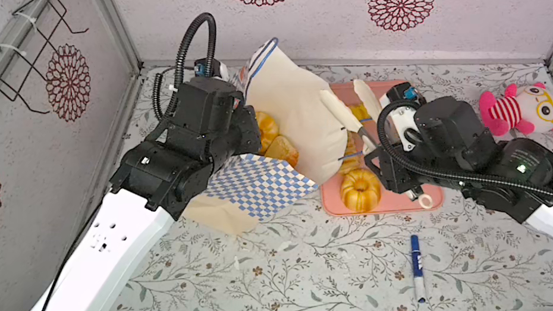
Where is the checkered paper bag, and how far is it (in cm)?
(241, 191), 80.7 cm
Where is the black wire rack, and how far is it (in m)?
(19, 71), 0.774 m
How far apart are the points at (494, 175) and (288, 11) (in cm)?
79.9
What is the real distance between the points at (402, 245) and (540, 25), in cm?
71.7
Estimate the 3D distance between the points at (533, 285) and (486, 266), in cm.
9.0
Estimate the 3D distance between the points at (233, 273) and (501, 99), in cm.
72.5
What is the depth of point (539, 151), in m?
0.49
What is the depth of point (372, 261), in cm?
88.8
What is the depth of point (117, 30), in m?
1.16
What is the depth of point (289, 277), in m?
0.87
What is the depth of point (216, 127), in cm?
53.7
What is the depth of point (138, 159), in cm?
48.4
